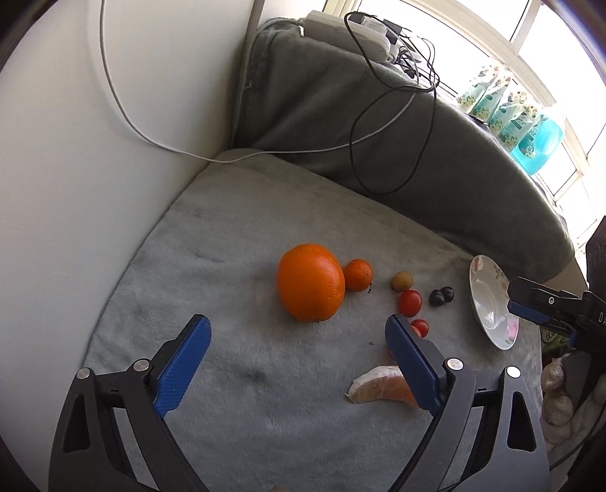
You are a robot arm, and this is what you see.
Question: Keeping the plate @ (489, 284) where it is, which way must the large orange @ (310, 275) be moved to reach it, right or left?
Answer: right

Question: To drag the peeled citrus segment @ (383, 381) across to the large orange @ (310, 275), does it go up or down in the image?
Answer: up

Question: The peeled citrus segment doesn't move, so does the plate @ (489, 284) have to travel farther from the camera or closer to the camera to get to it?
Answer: closer

